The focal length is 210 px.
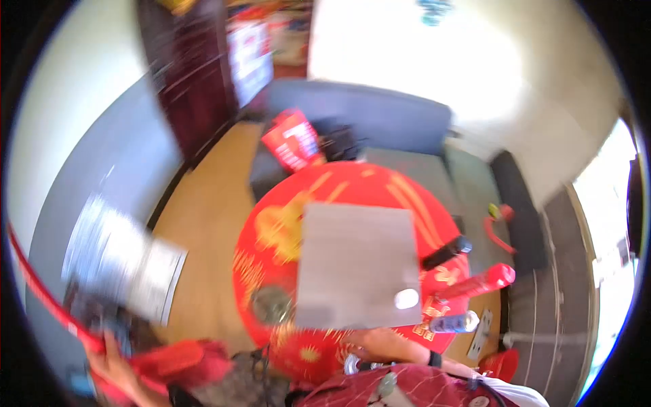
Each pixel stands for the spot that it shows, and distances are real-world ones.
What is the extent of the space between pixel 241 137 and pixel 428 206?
1592 mm

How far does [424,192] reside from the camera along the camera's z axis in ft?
2.844

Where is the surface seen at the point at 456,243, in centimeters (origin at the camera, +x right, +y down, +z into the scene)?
(40.5, 11.9, 54.9)

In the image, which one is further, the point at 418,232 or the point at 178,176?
the point at 178,176

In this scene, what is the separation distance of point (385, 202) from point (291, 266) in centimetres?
43.3

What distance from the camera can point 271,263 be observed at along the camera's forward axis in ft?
2.223

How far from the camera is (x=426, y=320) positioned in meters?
0.605

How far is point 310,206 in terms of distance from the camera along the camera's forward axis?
780 millimetres

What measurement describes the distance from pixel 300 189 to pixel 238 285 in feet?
1.446

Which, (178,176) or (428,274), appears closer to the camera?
(428,274)

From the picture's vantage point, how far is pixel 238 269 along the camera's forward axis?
65.0cm

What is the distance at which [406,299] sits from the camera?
1.913ft

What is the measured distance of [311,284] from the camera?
2.078 ft

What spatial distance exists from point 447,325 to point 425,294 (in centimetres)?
16.5

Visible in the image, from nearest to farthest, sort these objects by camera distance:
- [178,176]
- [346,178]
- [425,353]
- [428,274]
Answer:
1. [425,353]
2. [428,274]
3. [346,178]
4. [178,176]

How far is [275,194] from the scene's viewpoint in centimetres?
81.4

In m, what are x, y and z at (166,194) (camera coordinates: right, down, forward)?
(-1.235, -0.080, 1.263)

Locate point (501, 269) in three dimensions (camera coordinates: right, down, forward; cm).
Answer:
(46.8, 17.1, 38.8)

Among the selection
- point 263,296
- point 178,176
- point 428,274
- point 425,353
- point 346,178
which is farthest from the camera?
point 178,176

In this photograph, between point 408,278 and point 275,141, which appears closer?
point 408,278

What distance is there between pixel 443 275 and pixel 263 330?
0.686m

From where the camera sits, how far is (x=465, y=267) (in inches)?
27.90

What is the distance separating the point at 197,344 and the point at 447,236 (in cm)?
88.8
